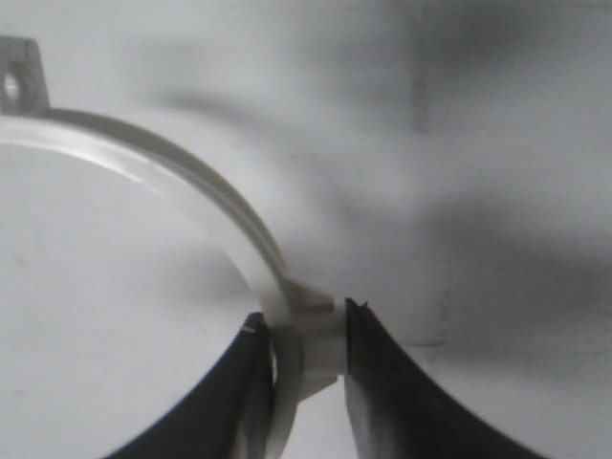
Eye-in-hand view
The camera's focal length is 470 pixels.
1. Let me know the depth of pixel (x=16, y=270). Tell me briefly.
The depth of pixel (x=16, y=270) is 178 millimetres.
2. What is the direct line distance between pixel (x=16, y=270) and pixel (x=240, y=156)? Tell me briefly.
The real-world distance between pixel (x=16, y=270) and pixel (x=240, y=156) is approximately 96 millimetres.
3. What's the range from the camera to pixel (x=179, y=388)? Tell me briefly.
The distance from the camera to pixel (x=179, y=388) is 189 millimetres.
4. Which is closer to where the photo was taken from, pixel (x=475, y=240) or pixel (x=386, y=403)? Tell me briefly.
In the depth comparison of pixel (x=475, y=240) and pixel (x=386, y=403), the closer one is pixel (x=386, y=403).
5. How far is it from pixel (x=475, y=240) over to pixel (x=390, y=193)? Tell me briefly.
Pixel (x=390, y=193) lies at a distance from pixel (x=475, y=240) of about 34 millimetres.
6. Compute the depth of pixel (x=240, y=156) in camera coordinates. Tell me briefly.
The depth of pixel (x=240, y=156) is 162 millimetres.
7. the depth at pixel (x=390, y=193)? Tell me briefly.
Pixel (x=390, y=193) lies at roughly 163 millimetres from the camera.
